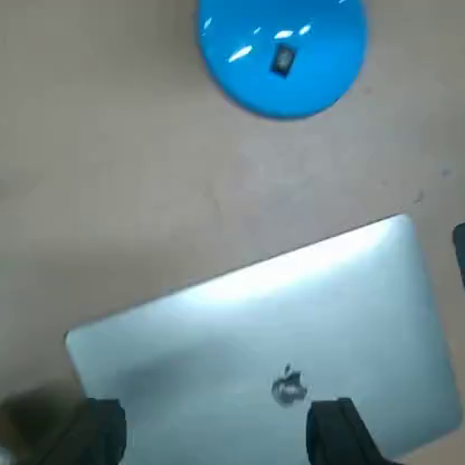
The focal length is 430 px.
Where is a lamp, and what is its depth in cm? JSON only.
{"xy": [280, 49], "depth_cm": 31.4}
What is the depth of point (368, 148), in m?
0.373
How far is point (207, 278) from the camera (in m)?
0.354
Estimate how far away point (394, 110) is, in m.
0.375
